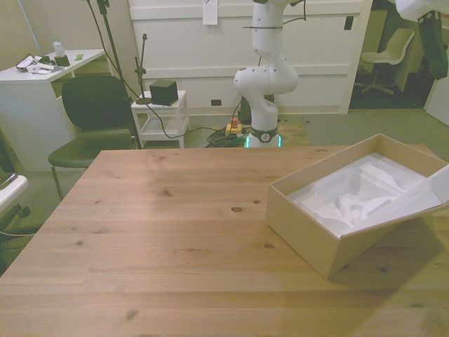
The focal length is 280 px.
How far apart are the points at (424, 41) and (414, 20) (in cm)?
3.7
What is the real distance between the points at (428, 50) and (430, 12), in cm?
5.6
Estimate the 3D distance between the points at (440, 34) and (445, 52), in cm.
2.9
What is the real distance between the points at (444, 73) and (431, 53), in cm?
3.8
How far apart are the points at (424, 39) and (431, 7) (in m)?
0.04
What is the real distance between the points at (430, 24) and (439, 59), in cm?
5.7
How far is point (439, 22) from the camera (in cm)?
42.6
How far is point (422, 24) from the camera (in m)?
0.44
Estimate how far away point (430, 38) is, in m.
0.43
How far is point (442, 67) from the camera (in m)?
0.42
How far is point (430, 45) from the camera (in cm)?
43.3
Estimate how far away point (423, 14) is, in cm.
42.9
